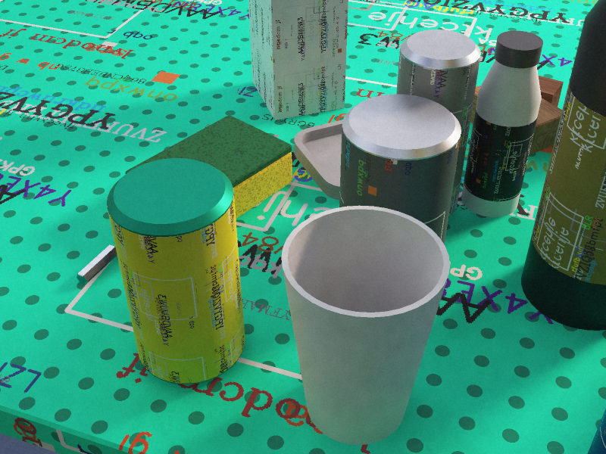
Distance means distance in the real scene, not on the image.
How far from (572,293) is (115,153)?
384mm

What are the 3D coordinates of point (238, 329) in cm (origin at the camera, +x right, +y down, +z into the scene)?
(-3.8, 6.1, 44.4)

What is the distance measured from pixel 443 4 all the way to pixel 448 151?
484 millimetres

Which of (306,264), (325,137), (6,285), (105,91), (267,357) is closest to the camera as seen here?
(306,264)

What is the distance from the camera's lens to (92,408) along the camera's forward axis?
43.3 cm

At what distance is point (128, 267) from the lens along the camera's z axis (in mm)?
394

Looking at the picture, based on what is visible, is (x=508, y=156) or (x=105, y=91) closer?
(x=508, y=156)

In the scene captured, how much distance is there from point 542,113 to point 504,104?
0.14 m

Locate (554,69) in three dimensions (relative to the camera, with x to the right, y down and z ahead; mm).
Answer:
(252, -158, 753)

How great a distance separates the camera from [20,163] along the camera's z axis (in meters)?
0.63

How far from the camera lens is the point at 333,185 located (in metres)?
0.58

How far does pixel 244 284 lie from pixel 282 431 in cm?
12.3

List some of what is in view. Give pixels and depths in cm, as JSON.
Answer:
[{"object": "cup", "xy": [361, 347], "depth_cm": 34.9}]

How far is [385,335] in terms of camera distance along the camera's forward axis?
34.3cm

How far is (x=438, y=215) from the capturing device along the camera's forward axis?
481mm

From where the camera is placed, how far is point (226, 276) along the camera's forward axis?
0.41 metres

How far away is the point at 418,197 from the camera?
18.15 inches
